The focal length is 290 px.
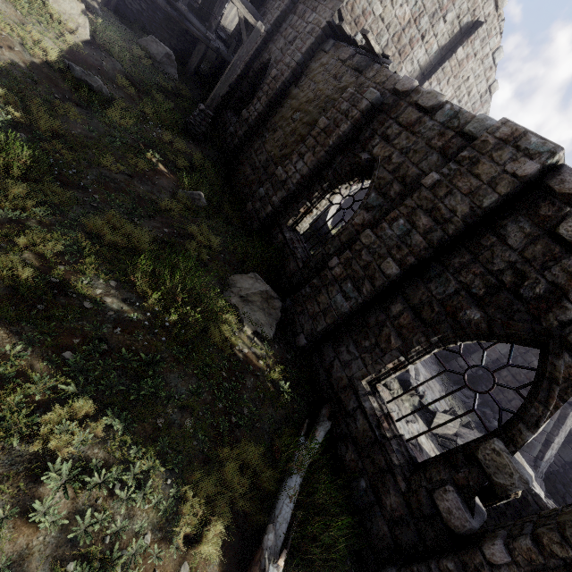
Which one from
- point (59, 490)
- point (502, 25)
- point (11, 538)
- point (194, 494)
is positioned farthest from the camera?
point (502, 25)

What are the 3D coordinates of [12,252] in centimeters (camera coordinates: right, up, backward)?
(-378, 46, -396)

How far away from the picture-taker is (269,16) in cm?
1409

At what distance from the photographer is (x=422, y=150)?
654cm

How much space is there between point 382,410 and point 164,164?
32.2 feet

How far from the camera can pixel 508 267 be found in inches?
188

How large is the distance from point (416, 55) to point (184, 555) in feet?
56.4

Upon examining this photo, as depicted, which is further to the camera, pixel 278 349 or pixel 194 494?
pixel 278 349

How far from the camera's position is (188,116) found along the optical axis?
536 inches

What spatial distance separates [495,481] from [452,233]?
155 inches

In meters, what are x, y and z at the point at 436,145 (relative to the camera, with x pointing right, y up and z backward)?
(3.33, 3.12, -6.33)

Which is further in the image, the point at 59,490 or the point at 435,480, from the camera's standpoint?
the point at 435,480

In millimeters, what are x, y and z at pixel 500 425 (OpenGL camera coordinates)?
(3403, -2224, -4547)

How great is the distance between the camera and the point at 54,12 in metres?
8.95

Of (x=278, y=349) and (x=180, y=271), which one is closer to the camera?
(x=180, y=271)

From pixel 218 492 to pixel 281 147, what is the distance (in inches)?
415

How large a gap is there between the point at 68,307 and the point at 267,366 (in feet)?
11.7

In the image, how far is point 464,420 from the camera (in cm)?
1323

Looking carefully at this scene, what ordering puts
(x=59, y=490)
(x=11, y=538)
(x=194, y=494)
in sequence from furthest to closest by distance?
(x=194, y=494), (x=59, y=490), (x=11, y=538)

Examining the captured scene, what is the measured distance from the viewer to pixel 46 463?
2762mm

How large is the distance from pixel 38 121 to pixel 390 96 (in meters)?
8.62

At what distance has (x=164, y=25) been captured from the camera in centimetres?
1594

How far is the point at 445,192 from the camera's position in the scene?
5531 mm
